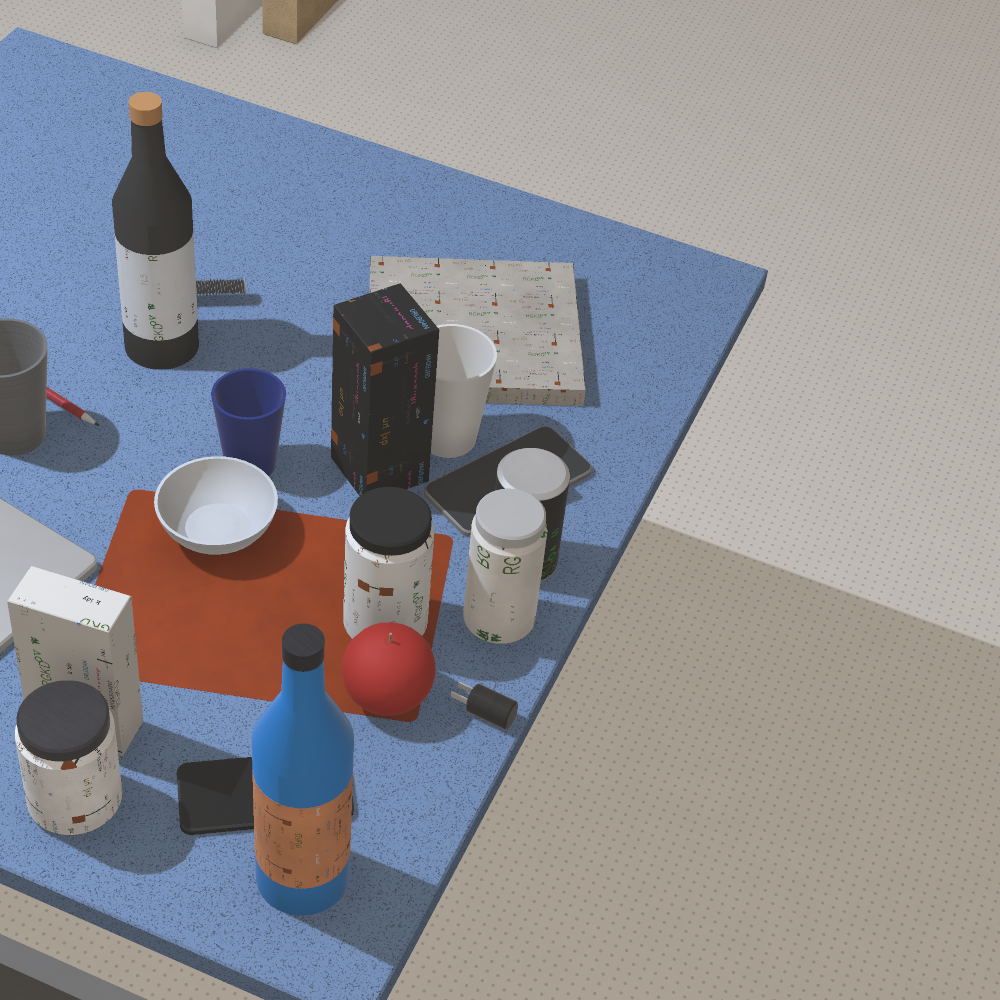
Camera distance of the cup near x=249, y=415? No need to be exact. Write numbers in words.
One hundred eighty-seven centimetres
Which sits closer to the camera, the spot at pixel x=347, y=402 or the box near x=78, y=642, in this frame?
The box near x=78, y=642
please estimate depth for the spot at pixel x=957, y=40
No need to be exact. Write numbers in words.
Four hundred nineteen centimetres
